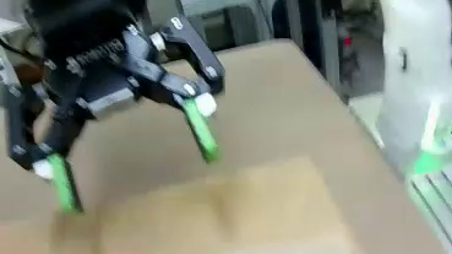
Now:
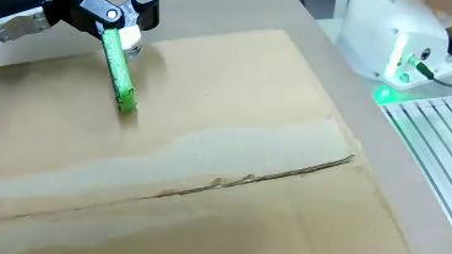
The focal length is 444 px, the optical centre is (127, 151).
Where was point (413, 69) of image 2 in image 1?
[449, 134]
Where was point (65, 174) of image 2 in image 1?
out of view
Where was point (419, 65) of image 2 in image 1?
out of view
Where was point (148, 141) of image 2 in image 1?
out of view
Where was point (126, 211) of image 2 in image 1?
out of view
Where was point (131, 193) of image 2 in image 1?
out of view
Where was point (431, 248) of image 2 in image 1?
out of view
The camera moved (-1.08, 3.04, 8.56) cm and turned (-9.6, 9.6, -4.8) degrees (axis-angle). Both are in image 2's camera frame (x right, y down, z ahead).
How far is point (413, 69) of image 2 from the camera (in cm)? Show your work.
In image 1: (449, 134)
Lens distortion: too large to triangulate
Depth ≈ 56.0 cm
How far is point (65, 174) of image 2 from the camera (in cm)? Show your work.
In image 1: out of view, so can't triangulate
Depth ≈ 20.8 cm
